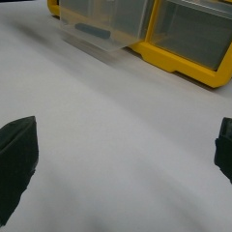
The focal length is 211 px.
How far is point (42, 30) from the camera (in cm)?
39.4
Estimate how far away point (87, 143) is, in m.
0.19
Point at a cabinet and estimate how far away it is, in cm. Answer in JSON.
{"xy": [191, 63], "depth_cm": 29.8}
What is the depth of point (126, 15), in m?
0.29
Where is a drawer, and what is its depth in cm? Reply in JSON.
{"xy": [108, 19], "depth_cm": 28.0}
